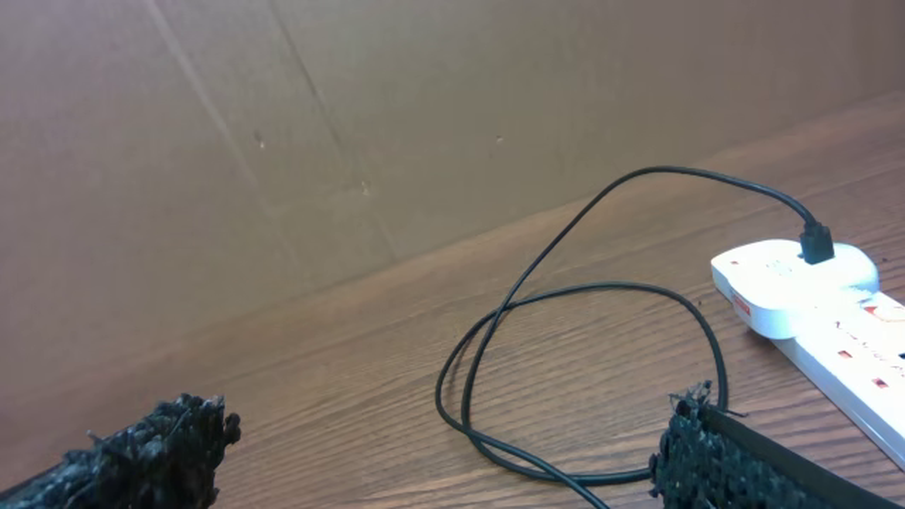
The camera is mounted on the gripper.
The left-right offset of the white adapter seen at 815,306 with respect to the end effector is 20.5 centimetres to the right.
The forward distance from the fingertips along the gripper's pointing direction to the white adapter seen at 815,306 is 15.0 centimetres.
